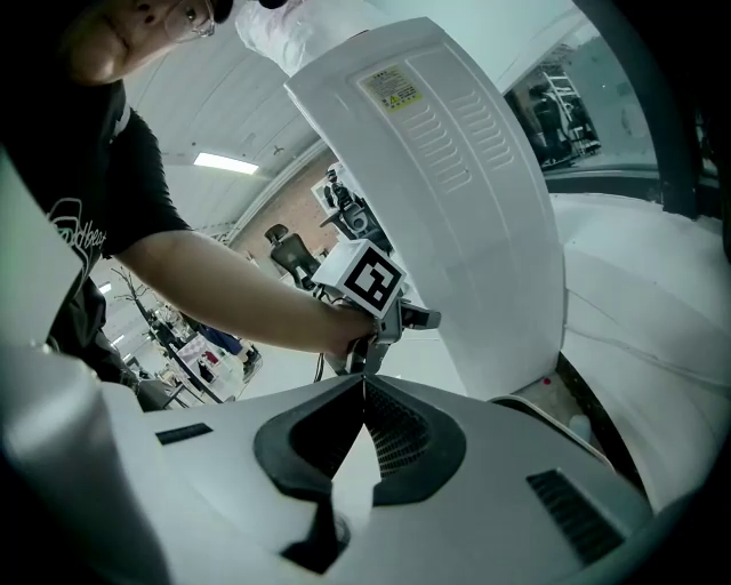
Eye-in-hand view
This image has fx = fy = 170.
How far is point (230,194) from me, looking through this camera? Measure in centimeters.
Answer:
276.2cm
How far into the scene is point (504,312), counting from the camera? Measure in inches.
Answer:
10.3in
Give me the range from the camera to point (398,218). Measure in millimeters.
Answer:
225mm
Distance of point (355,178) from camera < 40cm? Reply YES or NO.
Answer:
YES
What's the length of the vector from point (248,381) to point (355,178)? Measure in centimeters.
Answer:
223.4cm
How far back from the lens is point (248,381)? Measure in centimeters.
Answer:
158.7cm
